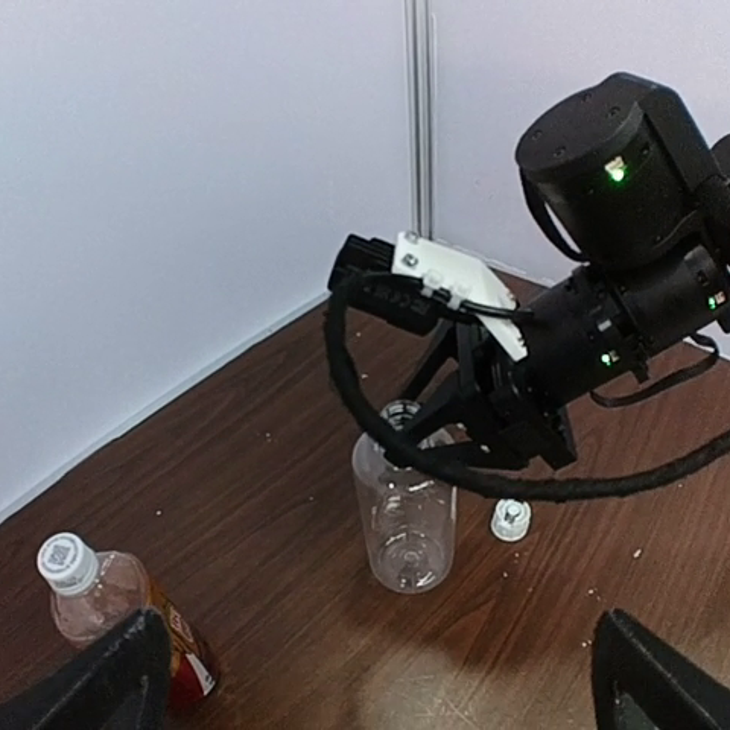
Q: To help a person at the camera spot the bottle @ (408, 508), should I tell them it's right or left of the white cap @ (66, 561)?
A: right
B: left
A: A
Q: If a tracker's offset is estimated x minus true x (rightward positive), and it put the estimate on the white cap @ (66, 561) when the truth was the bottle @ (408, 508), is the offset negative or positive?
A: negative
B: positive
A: A
